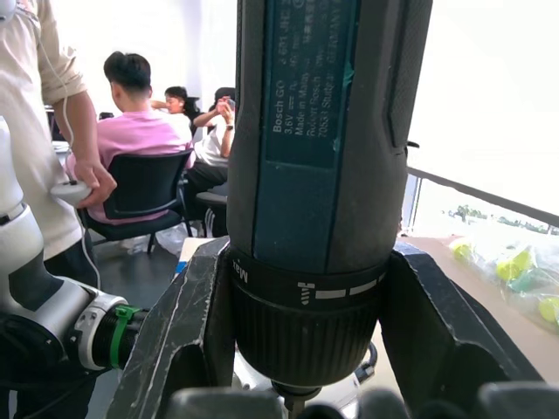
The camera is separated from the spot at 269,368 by 8 cm.
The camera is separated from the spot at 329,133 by 6 cm.
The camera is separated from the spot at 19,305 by 28 cm.
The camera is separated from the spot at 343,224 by 7 cm.
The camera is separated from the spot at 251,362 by 9 cm.
